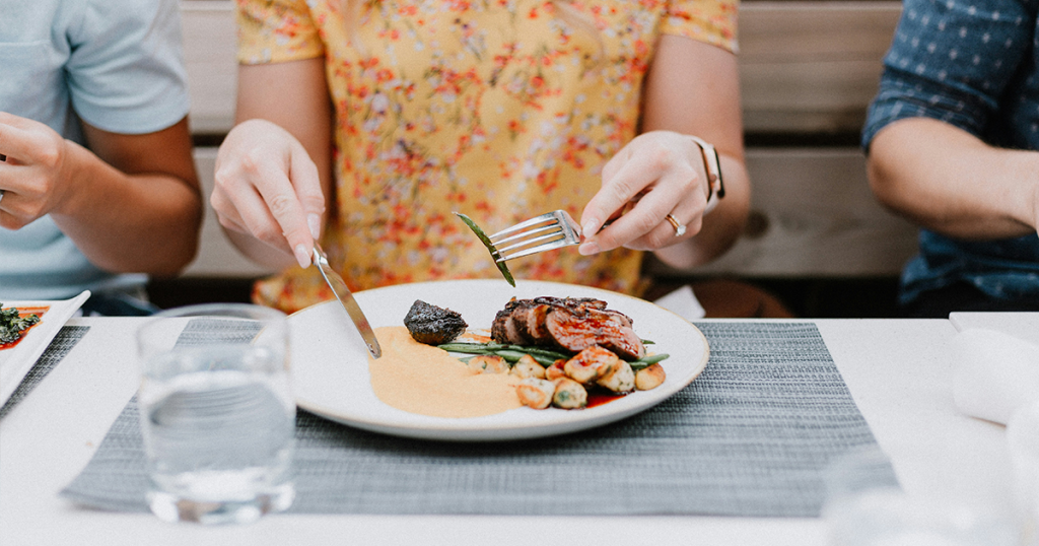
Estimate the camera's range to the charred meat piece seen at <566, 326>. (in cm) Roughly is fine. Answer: 67 centimeters.
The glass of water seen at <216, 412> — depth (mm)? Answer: 521 millimeters.
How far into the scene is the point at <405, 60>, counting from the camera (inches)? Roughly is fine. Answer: 38 inches.
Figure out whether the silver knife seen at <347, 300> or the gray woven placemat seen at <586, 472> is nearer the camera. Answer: The gray woven placemat.
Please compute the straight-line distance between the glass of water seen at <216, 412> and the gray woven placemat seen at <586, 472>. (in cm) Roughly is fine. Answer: 20 centimeters.
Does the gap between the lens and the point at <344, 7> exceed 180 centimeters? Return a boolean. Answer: False
